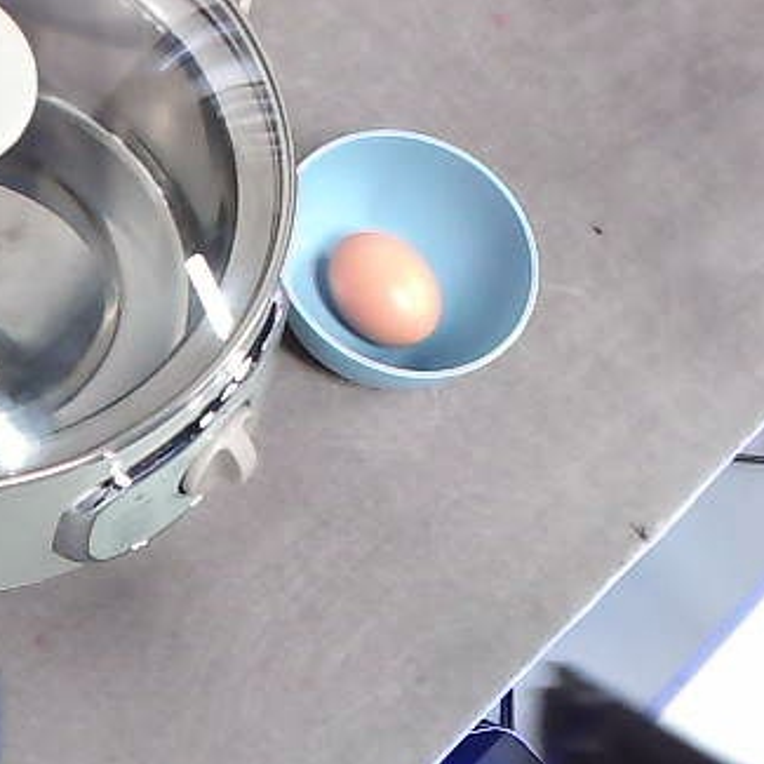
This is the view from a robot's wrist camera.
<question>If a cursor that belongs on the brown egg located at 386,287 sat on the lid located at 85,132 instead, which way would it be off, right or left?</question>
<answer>left</answer>
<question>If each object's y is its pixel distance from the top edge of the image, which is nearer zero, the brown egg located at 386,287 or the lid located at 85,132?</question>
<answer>the lid</answer>
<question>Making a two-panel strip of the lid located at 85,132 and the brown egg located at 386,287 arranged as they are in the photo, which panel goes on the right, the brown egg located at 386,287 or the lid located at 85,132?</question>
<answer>the brown egg</answer>
